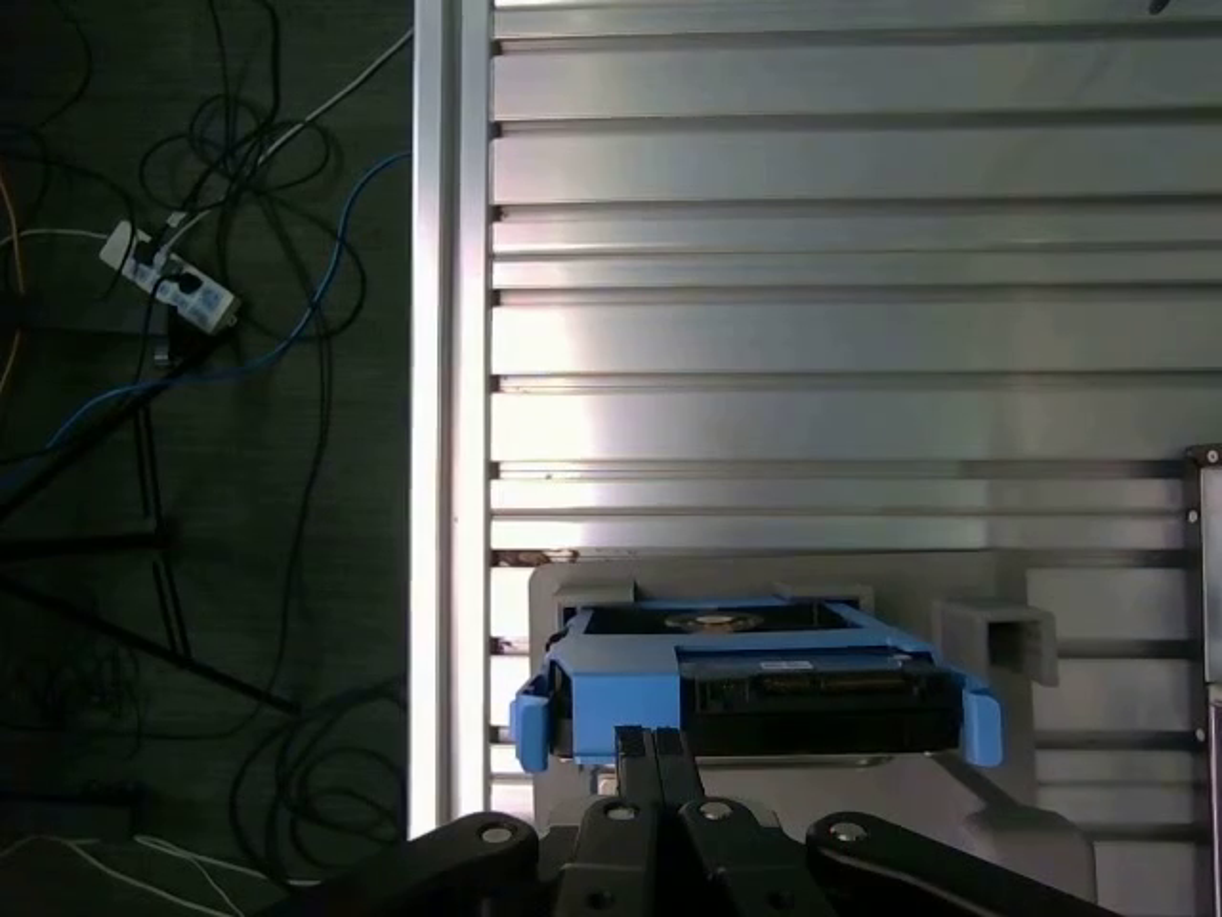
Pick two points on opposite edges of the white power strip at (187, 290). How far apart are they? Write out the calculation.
Actual size ≈ 25.0 cm
Edge pixels: (109, 237), (233, 322)
Apparent size = √((233 - 109)² + (322 - 237)²) = 150 px
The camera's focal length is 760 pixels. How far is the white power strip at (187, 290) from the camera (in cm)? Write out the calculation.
Depth = focal length × actual size / apparent size = 760 × 25.0 / 150 = 126.7 cm
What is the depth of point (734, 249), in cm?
34.5
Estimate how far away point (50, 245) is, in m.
1.228
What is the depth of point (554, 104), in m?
0.351
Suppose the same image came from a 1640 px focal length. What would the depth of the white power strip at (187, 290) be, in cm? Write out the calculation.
Depth = focal length × actual size / apparent size = 1640 × 25.0 / 150 = 273.3 cm
